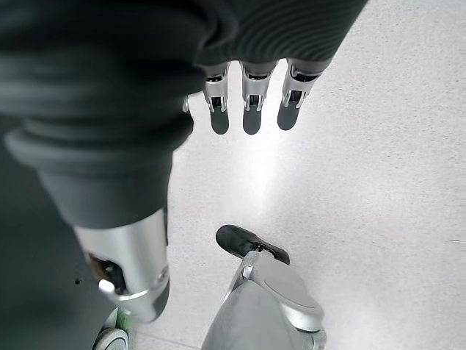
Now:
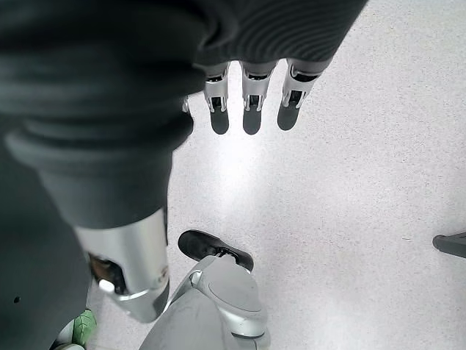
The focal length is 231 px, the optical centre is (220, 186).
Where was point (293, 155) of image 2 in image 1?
[332, 152]
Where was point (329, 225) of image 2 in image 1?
[370, 224]
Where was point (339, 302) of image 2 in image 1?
[380, 304]
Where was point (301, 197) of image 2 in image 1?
[340, 195]
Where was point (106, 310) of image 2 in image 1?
hidden
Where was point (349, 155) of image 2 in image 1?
[393, 152]
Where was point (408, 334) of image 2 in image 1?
[453, 339]
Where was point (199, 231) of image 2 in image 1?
[236, 227]
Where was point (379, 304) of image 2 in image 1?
[424, 307]
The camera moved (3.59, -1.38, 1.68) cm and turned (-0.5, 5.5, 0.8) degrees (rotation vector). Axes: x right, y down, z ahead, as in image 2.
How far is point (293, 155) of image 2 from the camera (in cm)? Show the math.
In image 1: (332, 152)
Lens distortion: small
With the camera's turn undone = (332, 152) rotated by (0.5, -5.5, -0.8) degrees = (305, 150)
Shift in x = 305 - 293 = 12 px
Pixels from centre = 305 - 220 = 85 px
Depth = (focal length * move right - pixels from centre * move ahead) / shift = (231 * 3.59 - 85 * 1.68) / 12 = (829.29 - 142.8) / 12 = 686.49 / 12 = 57.2 cm
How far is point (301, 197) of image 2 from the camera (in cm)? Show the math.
In image 1: (340, 195)
Lens distortion: small
With the camera's turn undone = (340, 195) rotated by (0.5, -5.5, -0.8) degrees = (313, 191)
Shift in x = 313 - 301 = 12 px
Pixels from centre = 313 - 220 = 93 px
Depth = (focal length * move right - pixels from centre * move ahead) / shift = (231 * 3.59 - 93 * 1.68) / 12 = (829.29 - 156.24) / 12 = 673.05 / 12 = 56.1 cm
